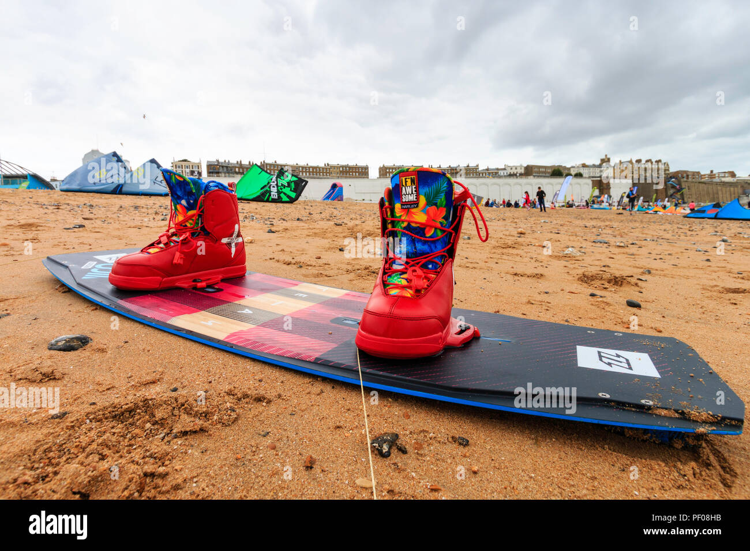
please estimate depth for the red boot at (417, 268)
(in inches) Approximately 26 inches
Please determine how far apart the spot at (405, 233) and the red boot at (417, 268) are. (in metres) Approximately 0.07 metres
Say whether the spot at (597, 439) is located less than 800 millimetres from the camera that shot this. Yes
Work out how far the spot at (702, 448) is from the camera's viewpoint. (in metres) Approximately 0.46 metres
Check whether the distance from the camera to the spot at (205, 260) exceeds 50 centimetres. Yes
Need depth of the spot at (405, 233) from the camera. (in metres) Approximately 0.68 metres
